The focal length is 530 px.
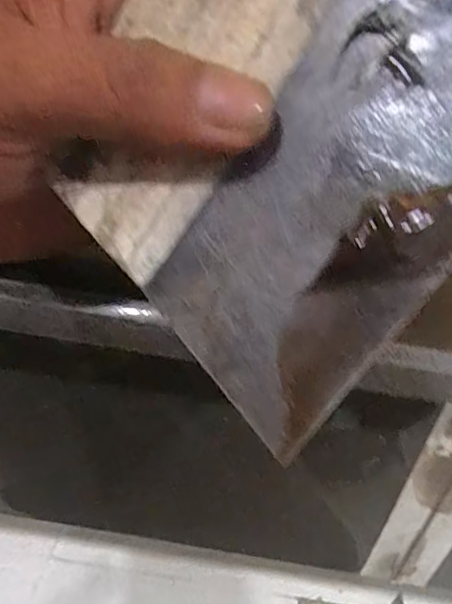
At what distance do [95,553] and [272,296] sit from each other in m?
0.94

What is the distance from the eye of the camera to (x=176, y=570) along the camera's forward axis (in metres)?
0.89

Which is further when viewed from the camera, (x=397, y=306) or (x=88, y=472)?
(x=88, y=472)

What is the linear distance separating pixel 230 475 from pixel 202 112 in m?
0.23

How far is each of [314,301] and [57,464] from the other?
0.780 ft

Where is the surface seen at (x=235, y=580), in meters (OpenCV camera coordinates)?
(0.016, 0.488, 0.872)

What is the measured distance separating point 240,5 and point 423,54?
0.139 ft

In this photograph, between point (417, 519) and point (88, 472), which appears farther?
point (88, 472)

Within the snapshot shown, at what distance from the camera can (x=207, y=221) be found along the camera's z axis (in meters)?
0.13

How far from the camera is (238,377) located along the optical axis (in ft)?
0.42

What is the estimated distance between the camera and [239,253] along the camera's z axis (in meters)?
0.13

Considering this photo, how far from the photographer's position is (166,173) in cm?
13.3

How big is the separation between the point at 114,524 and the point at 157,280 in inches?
9.39

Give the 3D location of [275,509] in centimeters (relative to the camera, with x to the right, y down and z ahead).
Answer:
(2.9, 12.3, 29.8)

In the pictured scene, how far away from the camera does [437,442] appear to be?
218 mm

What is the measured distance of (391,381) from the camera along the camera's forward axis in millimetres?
175

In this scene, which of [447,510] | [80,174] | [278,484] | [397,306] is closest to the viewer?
[397,306]

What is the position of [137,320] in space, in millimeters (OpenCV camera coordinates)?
(-29, 8, 185)

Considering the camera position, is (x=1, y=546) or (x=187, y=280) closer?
(x=187, y=280)

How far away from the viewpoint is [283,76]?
12.7cm

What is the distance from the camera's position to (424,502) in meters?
0.24

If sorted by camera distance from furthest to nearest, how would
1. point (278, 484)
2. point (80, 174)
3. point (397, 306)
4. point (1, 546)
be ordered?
point (1, 546) > point (278, 484) > point (80, 174) > point (397, 306)

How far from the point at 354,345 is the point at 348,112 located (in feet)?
0.17
